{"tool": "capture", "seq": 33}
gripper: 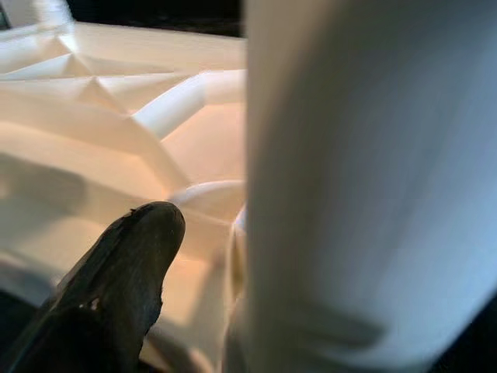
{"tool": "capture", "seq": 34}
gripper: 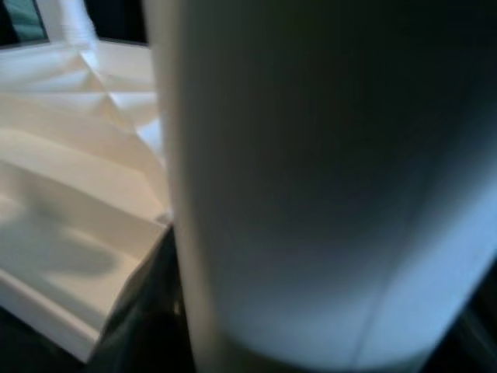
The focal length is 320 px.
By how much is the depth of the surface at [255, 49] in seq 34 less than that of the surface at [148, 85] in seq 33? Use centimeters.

20.0 centimeters.

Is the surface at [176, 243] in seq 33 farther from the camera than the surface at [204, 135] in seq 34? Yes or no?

Yes.

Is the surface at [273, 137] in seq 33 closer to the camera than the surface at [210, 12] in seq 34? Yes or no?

No.

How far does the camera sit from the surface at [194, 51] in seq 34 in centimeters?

4.5 centimeters.

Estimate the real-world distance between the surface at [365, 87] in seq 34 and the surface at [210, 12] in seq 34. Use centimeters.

2.3 centimeters.

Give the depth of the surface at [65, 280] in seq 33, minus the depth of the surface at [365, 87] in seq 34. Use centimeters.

2.1 centimeters.

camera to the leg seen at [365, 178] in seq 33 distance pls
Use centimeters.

5.8 centimeters.

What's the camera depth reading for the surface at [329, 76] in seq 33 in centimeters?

4.6 centimeters.

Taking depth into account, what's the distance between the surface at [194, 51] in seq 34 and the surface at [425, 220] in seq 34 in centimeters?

4.4 centimeters.

